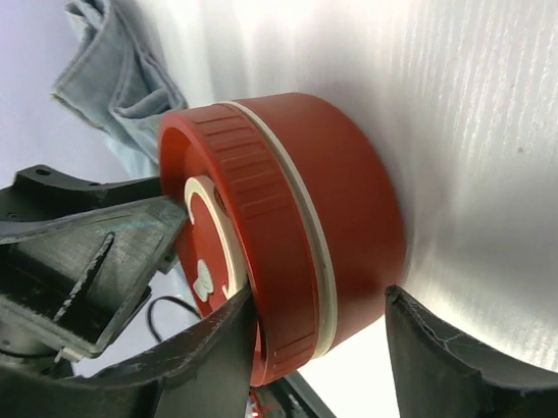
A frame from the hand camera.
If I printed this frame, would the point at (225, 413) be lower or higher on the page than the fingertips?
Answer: lower
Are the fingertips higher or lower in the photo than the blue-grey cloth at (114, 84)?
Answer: lower
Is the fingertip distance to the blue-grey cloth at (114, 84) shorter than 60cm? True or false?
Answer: true
